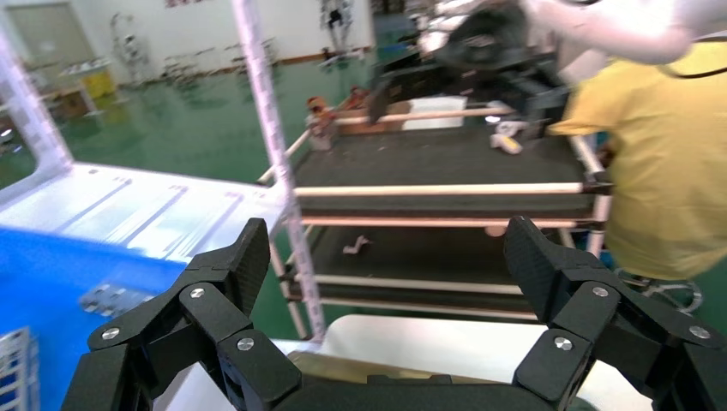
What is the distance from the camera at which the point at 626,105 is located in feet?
3.57

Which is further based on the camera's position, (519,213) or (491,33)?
(519,213)

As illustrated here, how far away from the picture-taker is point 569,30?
50.7 cm

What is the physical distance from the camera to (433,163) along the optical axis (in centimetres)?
137.3

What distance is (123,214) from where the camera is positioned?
0.65 m

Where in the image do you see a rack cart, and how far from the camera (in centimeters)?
(446, 189), 108.7 centimeters

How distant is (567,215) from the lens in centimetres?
103.6

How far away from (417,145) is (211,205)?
102.8 cm

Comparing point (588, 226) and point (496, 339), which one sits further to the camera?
point (588, 226)

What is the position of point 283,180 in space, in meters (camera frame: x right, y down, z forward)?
(-0.140, -0.051, 0.646)

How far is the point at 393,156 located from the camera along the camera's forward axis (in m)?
1.47

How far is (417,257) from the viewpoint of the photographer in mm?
1460

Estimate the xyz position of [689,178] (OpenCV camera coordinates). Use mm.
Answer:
(908, -88, 1031)

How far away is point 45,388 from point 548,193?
1.11 metres

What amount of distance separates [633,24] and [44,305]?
2.723ft

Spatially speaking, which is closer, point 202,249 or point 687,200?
point 202,249

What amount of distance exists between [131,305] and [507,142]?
127.4cm

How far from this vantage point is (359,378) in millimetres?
626
